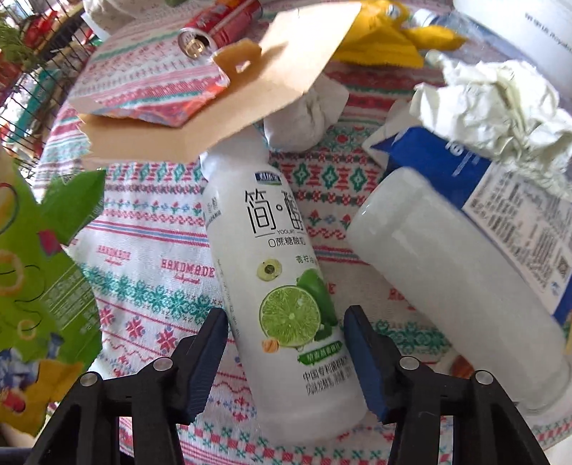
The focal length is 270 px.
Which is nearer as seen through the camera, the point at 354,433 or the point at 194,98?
the point at 354,433

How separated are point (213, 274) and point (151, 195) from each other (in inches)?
3.21

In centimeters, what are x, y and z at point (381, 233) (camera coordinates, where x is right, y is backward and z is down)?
(3.9, -10.5, -0.4)

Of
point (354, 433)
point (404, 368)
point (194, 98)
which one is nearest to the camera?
point (404, 368)

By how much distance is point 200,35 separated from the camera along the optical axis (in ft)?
0.581

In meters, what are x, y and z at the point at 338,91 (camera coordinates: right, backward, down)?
(0.032, -0.150, -0.097)

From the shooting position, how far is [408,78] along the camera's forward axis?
17.0 cm

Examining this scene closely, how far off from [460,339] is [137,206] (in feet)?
0.710

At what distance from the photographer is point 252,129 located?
0.137m

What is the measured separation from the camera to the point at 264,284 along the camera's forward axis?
0.276ft

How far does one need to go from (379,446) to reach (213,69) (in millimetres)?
314

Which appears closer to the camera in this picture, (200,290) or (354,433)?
(354,433)

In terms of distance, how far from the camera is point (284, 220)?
0.095 metres

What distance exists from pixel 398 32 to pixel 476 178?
0.126m

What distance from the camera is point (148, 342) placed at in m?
0.145

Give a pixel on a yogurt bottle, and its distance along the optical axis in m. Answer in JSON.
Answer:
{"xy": [282, 286], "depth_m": 0.084}

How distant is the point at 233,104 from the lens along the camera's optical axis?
145 millimetres

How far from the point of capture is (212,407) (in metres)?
0.129
